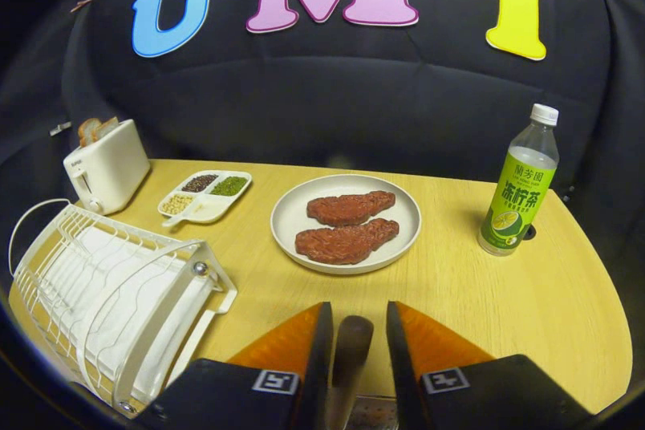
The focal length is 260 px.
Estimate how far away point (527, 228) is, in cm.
27.2
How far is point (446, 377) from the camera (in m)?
0.063
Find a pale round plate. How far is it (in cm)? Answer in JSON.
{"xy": [290, 221], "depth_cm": 34.7}
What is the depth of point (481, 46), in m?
0.410
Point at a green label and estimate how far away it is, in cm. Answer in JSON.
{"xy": [521, 189], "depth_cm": 24.5}
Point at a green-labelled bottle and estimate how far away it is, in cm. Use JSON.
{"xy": [533, 157], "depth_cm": 22.7}
